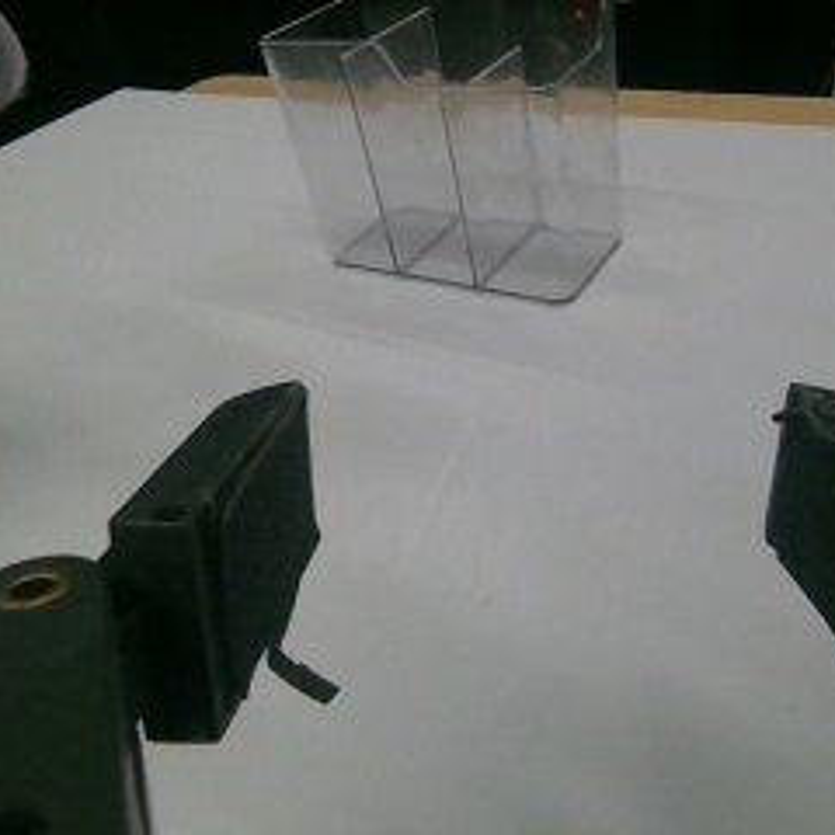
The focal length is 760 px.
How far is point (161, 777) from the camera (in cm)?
18.1
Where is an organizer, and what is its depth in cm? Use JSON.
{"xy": [450, 95], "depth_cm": 26.2}
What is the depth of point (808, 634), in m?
0.18
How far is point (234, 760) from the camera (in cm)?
18.2
